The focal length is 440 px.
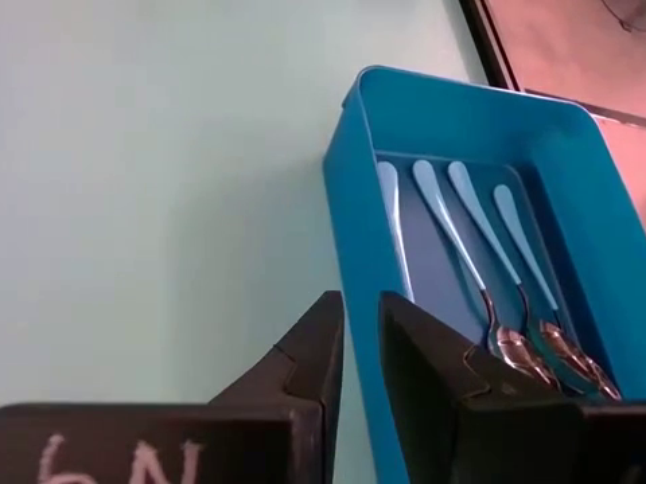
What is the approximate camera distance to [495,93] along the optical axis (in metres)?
0.27

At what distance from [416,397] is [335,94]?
0.866 ft

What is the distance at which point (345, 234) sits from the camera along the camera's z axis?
245 millimetres

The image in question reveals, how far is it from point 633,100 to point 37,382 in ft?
9.24

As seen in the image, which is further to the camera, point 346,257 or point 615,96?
point 615,96

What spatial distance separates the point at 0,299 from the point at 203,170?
0.11 meters

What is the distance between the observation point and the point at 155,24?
0.27 metres

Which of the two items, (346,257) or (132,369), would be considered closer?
(132,369)

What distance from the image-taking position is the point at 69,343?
0.19 meters

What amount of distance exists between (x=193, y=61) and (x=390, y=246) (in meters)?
0.18

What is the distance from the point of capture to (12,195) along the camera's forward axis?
204 millimetres

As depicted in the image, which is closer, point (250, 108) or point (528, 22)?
point (250, 108)

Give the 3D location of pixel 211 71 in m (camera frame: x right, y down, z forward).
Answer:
(-0.070, -0.107, 0.275)

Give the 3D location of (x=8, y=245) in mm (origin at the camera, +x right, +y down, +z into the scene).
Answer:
(-140, 2, 195)

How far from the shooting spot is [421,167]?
30.3cm

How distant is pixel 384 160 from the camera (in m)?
0.30

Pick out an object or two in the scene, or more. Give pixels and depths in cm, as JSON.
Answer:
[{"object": "black bar", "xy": [102, 444], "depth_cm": 3.6}]

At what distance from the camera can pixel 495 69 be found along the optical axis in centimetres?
37.1
